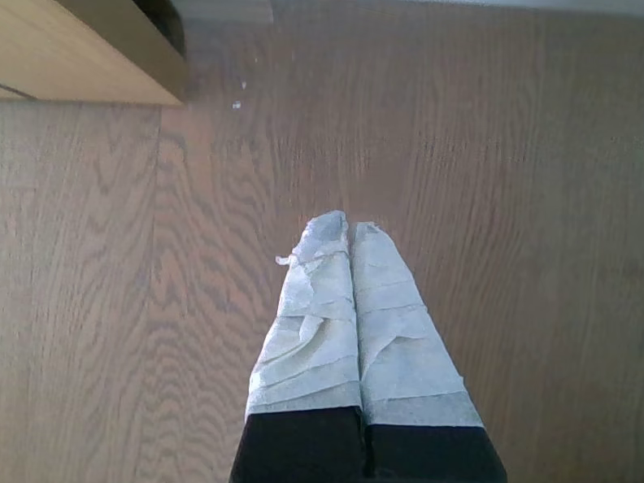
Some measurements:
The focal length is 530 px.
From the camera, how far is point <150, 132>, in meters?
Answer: around 0.55 meters
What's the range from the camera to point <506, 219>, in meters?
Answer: around 0.57 meters
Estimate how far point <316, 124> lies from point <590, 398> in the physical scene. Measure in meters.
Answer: around 0.42 meters
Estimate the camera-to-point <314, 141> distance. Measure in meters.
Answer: around 0.56 meters
